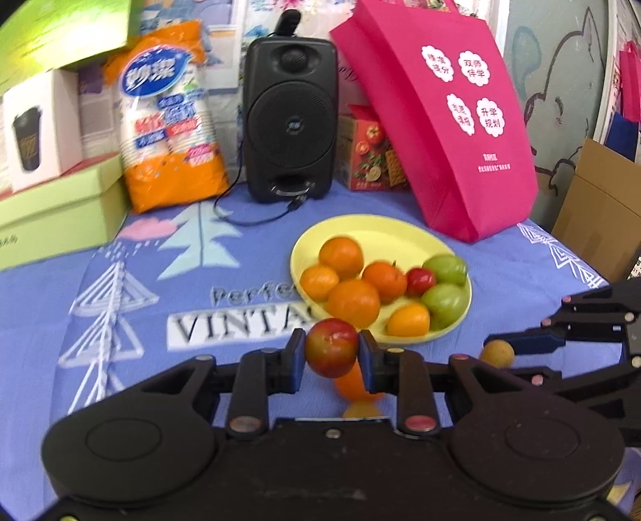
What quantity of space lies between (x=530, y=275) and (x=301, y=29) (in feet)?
1.657

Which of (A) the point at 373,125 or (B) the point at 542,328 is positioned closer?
(B) the point at 542,328

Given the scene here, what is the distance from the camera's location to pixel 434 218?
38.0 centimetres

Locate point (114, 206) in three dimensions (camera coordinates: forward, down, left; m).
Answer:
(0.300, -0.073, 0.273)

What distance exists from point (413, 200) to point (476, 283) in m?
0.186

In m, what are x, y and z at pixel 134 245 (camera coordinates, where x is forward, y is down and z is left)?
(0.296, -0.024, 0.230)

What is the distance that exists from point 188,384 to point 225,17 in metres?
0.489

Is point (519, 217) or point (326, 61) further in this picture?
point (519, 217)

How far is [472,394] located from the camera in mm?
71

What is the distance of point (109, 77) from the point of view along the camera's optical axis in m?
0.260

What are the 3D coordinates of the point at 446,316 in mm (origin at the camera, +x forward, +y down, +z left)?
(238, 43, -98)

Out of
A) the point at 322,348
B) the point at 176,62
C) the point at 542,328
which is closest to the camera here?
the point at 322,348

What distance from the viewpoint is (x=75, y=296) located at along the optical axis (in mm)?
215

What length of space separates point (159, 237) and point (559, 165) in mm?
1263

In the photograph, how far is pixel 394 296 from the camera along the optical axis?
257mm

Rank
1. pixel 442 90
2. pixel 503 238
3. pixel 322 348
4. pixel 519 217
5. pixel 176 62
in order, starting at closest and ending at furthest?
pixel 322 348
pixel 176 62
pixel 442 90
pixel 503 238
pixel 519 217

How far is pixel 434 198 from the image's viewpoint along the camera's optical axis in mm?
370

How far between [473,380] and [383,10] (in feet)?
1.638

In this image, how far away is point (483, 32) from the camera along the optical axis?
0.393m

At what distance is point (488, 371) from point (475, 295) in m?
0.234

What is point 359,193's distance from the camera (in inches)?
17.66

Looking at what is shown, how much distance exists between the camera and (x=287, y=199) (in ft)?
1.331

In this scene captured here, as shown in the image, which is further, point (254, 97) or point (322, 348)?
point (254, 97)
